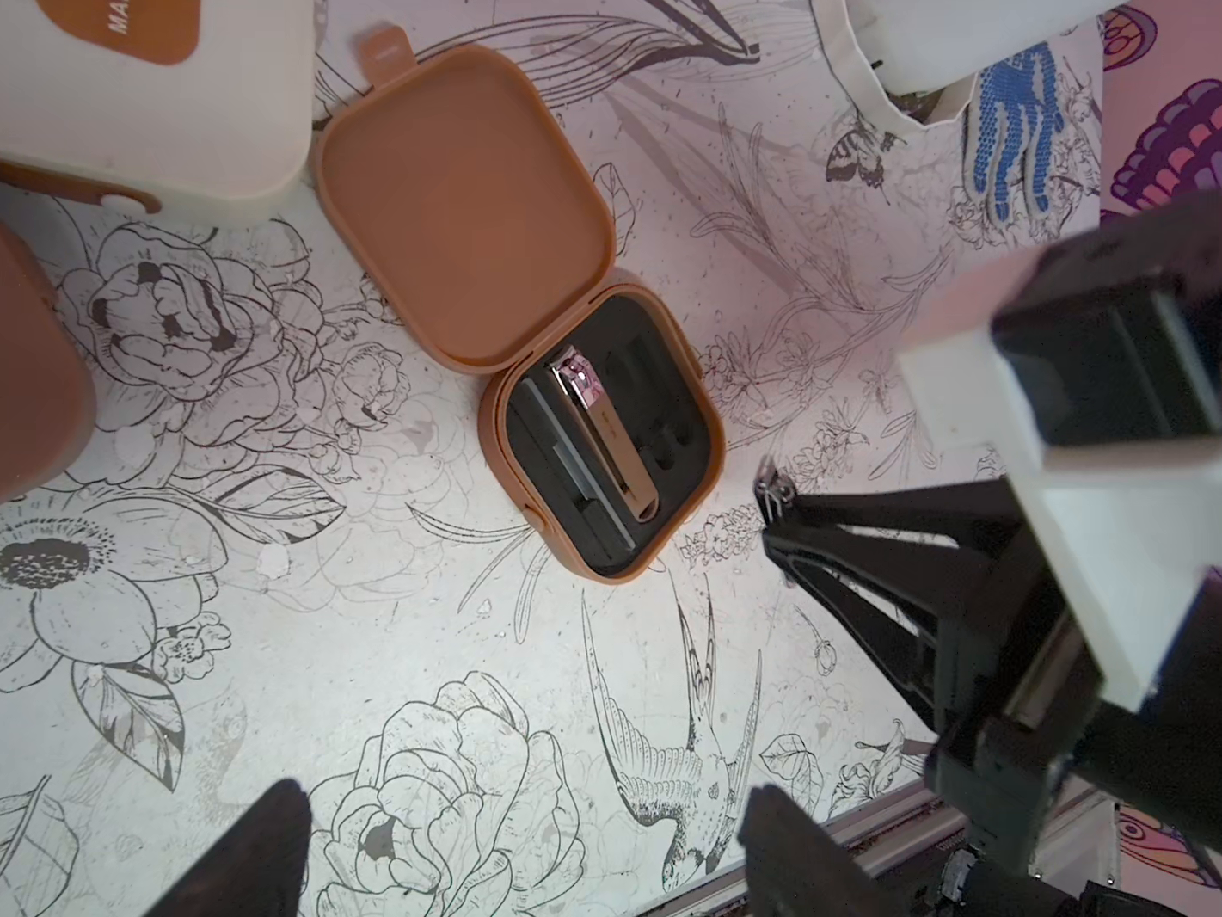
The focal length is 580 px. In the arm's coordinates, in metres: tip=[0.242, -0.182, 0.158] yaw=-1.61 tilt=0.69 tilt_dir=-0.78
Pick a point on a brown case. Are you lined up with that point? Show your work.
Brown case: pixel (464, 206)
Spot straight below the gripper: (344, 636)
Offset right in the picture: about 0.047 m
Offset up in the picture: about 0.165 m
Picture right, in the arm's axes = (cos(yaw), sin(yaw)) = (cos(-1.61), sin(-1.61)) = (-0.039, -0.999)
Picture up, in the arm's axes = (-sin(yaw), cos(yaw)) = (0.999, -0.039)
Move = offset right * picture right + offset up * picture up = 0.047 * (-0.039, -0.999) + 0.165 * (0.999, -0.039) = (0.163, -0.053) m
Goal = tip + move = (0.242, -0.182) + (0.163, -0.053) = (0.405, -0.235) m
Length of the move = sqrt(0.163^2 + (-0.053)^2) = 0.171 m
Lined up (within 0.02 m)? 0.171 >= 0.02, so no
